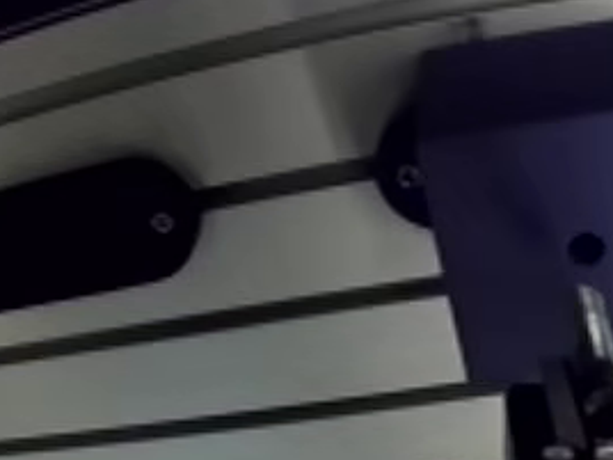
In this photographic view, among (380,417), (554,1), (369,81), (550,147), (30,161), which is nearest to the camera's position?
(550,147)

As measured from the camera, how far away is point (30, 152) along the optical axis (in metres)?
0.303

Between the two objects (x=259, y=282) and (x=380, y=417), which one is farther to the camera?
(x=380, y=417)

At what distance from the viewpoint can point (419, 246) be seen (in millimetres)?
302

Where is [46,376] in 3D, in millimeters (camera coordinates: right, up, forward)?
(-111, -60, 358)

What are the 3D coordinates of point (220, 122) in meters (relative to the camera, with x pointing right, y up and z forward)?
(-0.029, 0.035, 0.288)

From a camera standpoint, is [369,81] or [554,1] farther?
[369,81]

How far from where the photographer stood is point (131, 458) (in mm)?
378

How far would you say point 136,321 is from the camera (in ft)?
1.104

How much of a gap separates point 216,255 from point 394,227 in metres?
0.065

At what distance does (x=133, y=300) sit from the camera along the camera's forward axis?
331 millimetres

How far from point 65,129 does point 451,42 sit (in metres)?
0.134

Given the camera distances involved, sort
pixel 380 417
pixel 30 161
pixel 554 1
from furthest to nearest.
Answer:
pixel 380 417
pixel 30 161
pixel 554 1

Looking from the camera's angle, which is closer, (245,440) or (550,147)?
(550,147)

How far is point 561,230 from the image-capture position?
0.697ft

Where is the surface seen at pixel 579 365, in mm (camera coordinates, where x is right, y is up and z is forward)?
(56, -28, 174)

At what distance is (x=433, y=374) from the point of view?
1.084ft

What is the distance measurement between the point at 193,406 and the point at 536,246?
187 mm

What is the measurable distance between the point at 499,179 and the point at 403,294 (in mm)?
116

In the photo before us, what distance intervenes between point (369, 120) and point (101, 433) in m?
0.194

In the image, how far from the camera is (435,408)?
33.9 cm

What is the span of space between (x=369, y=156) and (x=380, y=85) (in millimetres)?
29

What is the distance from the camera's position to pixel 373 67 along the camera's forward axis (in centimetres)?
27.1
